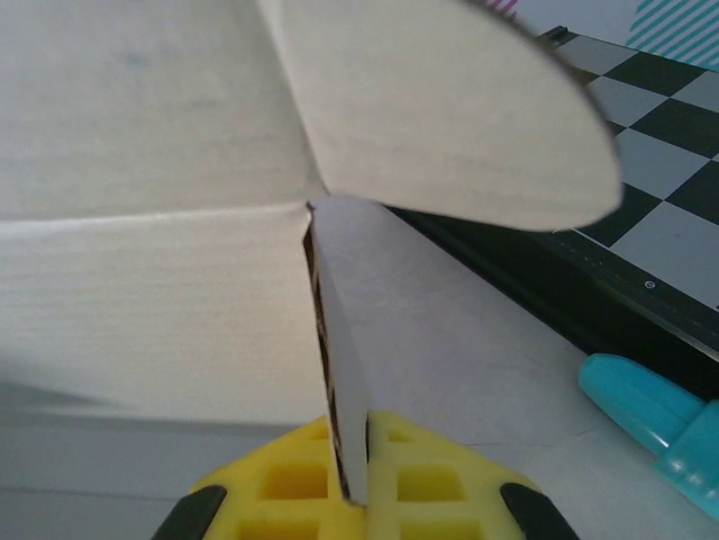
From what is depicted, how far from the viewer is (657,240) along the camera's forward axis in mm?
173

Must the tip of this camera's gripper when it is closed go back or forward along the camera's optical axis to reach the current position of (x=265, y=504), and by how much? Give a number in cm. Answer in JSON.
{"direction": "back", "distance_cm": 3.3}

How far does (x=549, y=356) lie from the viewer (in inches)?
7.52

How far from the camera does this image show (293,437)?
3.11 inches

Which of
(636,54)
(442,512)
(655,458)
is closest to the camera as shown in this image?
(442,512)

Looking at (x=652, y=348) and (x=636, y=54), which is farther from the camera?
(x=636, y=54)

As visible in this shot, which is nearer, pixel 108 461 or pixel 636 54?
pixel 108 461

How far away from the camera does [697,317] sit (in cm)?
15.0

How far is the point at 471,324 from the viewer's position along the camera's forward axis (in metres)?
0.21

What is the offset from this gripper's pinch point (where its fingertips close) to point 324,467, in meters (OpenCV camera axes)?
(-0.006, -0.004, -0.022)

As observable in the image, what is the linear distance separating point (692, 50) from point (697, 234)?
0.879ft

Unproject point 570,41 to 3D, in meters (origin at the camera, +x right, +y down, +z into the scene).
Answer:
(0.143, -0.153, 0.291)

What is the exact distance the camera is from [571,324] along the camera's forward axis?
191 millimetres

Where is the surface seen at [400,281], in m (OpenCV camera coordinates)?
(0.024, 0.005, 0.228)

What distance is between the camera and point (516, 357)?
0.19 m

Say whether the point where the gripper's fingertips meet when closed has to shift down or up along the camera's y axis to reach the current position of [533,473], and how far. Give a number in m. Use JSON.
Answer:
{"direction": "down", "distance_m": 0.039}

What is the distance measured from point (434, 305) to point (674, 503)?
115 millimetres

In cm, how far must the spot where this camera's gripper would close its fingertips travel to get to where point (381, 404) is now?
9.6

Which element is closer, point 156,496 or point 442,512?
point 442,512

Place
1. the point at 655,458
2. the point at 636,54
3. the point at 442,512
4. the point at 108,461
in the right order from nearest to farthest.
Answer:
the point at 442,512
the point at 655,458
the point at 108,461
the point at 636,54

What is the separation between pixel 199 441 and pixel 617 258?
184mm

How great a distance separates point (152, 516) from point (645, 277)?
20.7 cm

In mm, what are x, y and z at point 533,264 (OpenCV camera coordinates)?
(78, -3, 193)

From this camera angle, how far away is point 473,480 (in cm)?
6.4

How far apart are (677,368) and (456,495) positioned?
0.429 feet

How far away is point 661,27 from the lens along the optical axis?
0.34m

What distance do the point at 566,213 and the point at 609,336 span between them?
0.15 m
